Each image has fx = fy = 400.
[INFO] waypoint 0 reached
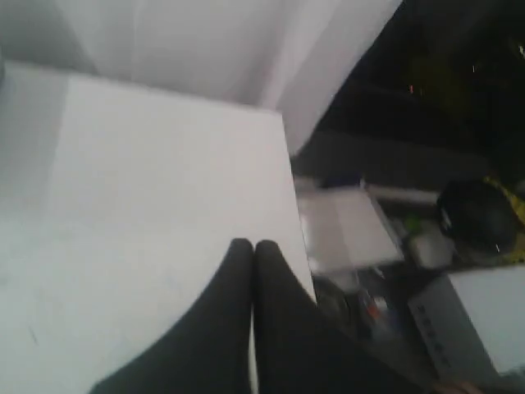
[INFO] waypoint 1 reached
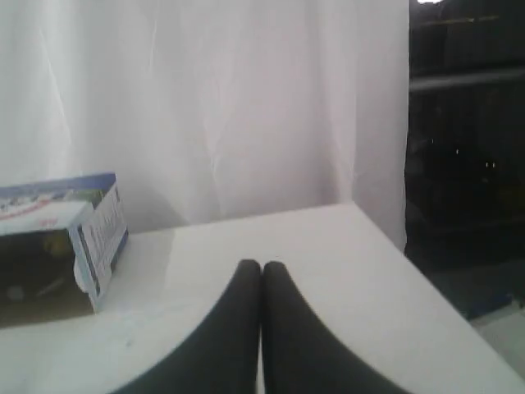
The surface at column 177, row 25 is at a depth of 28.8 inches.
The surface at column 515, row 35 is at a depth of 60.1 inches.
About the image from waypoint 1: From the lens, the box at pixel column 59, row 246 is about 20.0 inches away.
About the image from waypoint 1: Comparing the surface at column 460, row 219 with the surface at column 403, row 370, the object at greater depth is the surface at column 460, row 219.
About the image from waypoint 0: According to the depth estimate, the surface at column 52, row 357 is 17.6 inches from the camera.
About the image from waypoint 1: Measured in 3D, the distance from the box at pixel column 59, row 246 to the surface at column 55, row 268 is 1.3 inches.
